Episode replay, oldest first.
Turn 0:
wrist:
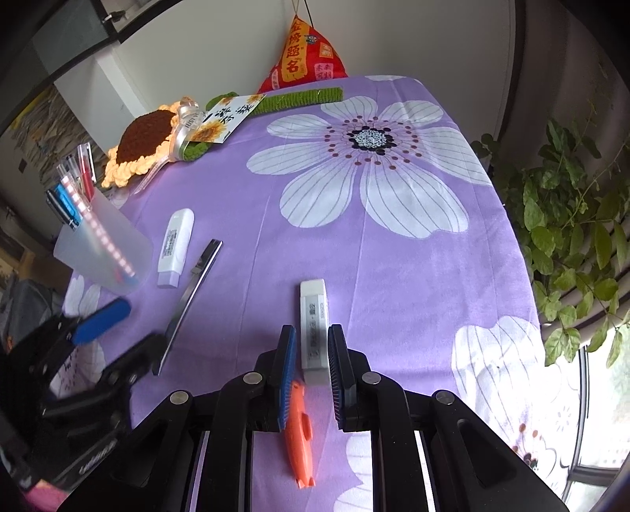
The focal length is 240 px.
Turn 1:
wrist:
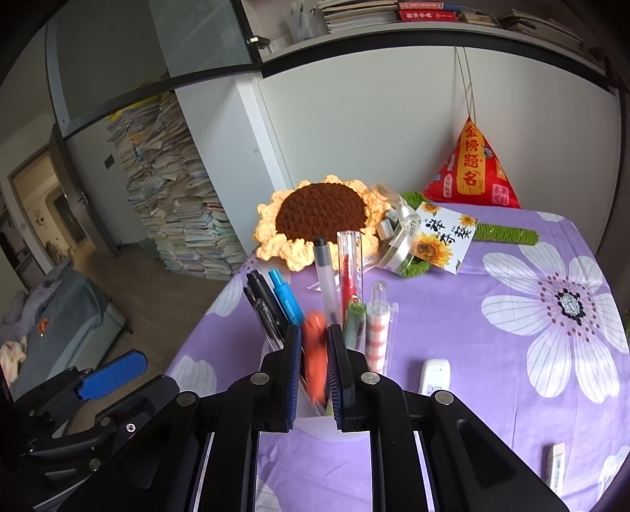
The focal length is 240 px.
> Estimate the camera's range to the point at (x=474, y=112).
36.6 cm
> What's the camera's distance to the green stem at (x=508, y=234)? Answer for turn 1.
25.1 cm
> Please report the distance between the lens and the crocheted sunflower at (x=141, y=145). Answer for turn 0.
26.5 cm
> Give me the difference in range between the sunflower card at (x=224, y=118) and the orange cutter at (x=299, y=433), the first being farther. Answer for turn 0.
15.8 cm
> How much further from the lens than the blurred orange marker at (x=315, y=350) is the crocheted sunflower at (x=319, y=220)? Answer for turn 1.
18.1 cm
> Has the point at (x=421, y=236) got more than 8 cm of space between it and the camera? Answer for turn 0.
yes
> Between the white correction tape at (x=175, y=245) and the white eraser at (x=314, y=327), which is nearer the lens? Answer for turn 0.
the white eraser
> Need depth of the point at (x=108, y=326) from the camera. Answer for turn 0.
13.6 cm
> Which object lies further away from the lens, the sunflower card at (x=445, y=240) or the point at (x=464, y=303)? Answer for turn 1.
the sunflower card at (x=445, y=240)
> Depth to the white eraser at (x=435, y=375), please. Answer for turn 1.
16.2 cm
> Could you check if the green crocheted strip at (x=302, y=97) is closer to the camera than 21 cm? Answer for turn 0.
no
